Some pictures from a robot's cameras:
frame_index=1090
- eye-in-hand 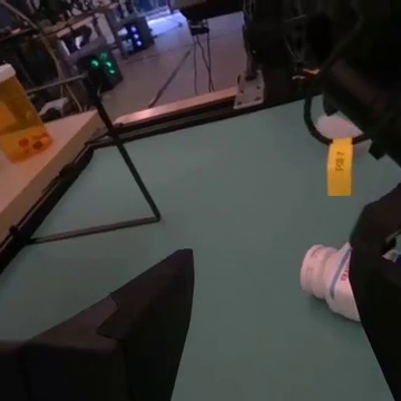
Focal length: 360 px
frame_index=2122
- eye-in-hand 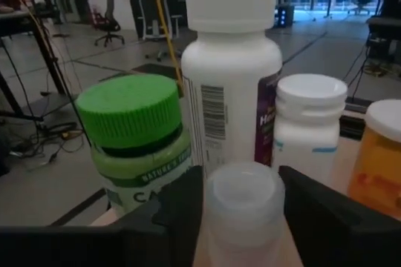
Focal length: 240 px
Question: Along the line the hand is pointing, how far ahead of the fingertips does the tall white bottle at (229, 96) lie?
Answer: 3.9 cm

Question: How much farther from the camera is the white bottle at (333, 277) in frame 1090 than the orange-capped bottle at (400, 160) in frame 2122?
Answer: 11.0 cm

